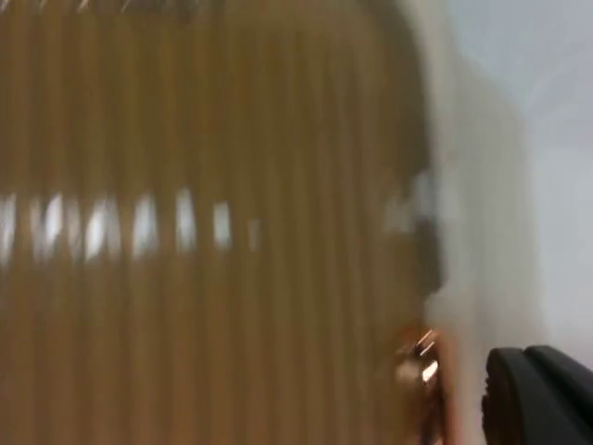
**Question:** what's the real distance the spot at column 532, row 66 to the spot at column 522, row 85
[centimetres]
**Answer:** 1.0 centimetres

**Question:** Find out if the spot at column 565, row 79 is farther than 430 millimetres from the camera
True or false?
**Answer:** false

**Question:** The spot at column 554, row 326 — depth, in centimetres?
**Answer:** 27.3 centimetres

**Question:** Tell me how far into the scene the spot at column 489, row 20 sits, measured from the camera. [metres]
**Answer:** 0.301 metres

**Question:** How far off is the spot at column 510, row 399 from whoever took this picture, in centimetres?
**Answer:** 12.0 centimetres

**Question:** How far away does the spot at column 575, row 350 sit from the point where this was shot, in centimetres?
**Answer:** 26.6 centimetres

